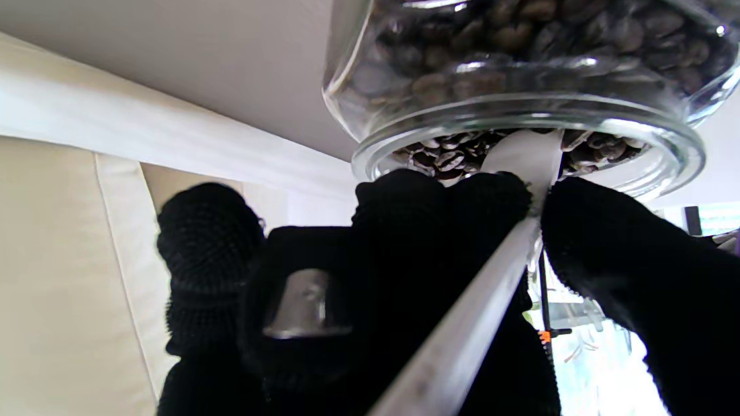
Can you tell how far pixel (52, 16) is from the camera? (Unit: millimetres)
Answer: About 226 mm
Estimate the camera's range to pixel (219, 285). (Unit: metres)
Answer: About 0.070 m
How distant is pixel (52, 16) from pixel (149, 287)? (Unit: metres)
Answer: About 0.199 m
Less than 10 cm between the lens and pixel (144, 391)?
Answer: No
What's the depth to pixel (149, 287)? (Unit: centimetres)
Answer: About 30.3 cm
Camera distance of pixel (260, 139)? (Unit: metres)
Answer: About 0.378 m
